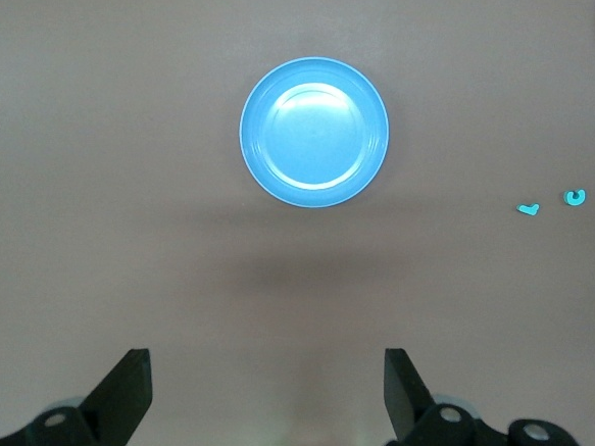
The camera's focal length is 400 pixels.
The fingertips would come level with the blue plate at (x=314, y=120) after a forward move of 38.8 cm.
The sideways and vertical offset from the gripper's axis to the blue plate is 3.8 cm to the right and 14.6 cm up.
